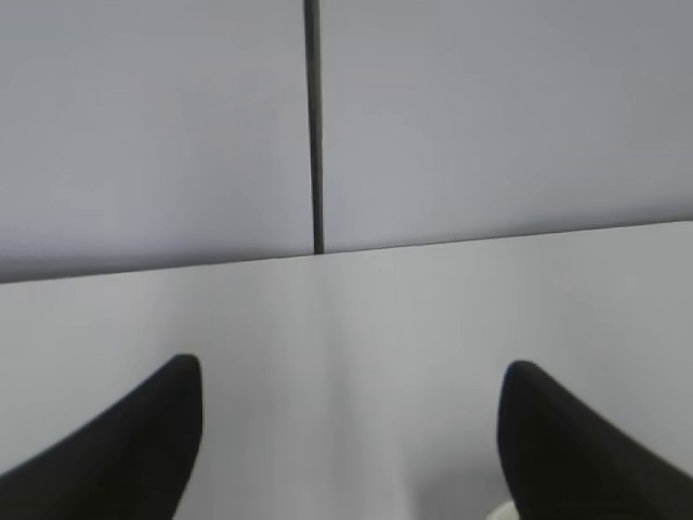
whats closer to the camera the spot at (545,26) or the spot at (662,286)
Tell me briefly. The spot at (545,26) is the nearer one.
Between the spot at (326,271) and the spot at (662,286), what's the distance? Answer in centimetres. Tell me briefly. Around 26.4 cm.
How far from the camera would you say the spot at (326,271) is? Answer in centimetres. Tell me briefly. Around 42.3 cm.
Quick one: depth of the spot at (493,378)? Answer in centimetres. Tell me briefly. Roughly 37.3 cm from the viewpoint.
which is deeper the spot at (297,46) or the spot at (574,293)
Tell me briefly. That would be the spot at (574,293).
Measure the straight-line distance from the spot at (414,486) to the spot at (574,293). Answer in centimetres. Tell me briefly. Looks like 19.5 cm.
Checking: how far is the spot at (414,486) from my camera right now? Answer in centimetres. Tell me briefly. The depth is 33.0 cm.
